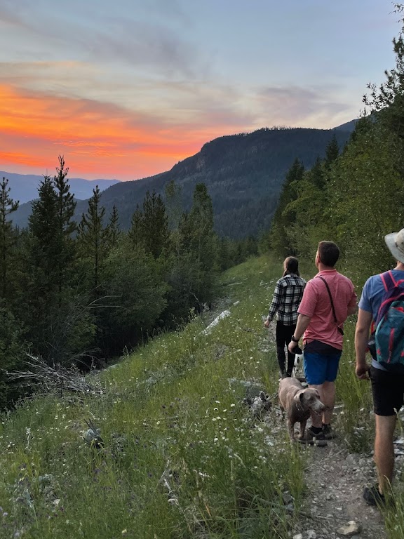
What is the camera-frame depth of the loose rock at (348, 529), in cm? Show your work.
Edge pixels: (339, 536), (359, 523)
Physical span parallel to the image plane: about 17.4 cm
Span in the image = sqrt((359 - 339)^2 + (536 - 523)^2) = 24 px
Focal length: about 410 px
Depth = focal length * physical span / span in the image = 410 * 17.4 / 24 = 297.2 cm
